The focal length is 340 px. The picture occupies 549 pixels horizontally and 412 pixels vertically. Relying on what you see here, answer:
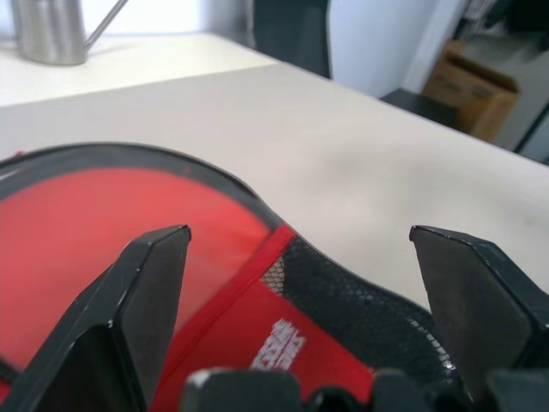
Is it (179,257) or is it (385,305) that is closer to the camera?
(179,257)

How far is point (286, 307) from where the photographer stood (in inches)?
6.37

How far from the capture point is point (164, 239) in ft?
0.271

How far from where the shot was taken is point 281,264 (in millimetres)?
187

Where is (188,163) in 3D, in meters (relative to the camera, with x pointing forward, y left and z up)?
(0.254, 0.064, 0.035)

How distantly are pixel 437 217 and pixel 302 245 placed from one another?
0.175m

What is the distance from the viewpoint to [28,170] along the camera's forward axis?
0.206 meters

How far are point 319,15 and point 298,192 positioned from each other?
2.746 feet

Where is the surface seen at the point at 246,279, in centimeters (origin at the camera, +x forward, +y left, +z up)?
(17.3, 1.4, -3.5)

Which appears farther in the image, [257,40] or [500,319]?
[257,40]

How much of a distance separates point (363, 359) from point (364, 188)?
0.203 meters

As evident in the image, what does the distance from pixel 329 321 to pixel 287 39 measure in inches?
32.33

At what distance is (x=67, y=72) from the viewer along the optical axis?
40.6 centimetres

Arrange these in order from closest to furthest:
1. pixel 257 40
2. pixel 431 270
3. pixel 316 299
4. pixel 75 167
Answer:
pixel 431 270 < pixel 316 299 < pixel 75 167 < pixel 257 40

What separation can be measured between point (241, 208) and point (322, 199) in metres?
0.090

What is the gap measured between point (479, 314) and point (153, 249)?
7.2 centimetres

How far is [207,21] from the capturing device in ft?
2.417

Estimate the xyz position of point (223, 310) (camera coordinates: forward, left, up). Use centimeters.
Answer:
(15.4, 2.3, -4.6)

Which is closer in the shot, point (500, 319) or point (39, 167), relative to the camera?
point (500, 319)

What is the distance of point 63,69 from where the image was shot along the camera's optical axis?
41.1 centimetres

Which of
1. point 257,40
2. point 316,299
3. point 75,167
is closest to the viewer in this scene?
point 316,299

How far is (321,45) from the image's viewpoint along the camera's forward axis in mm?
973

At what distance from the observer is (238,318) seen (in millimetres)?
152
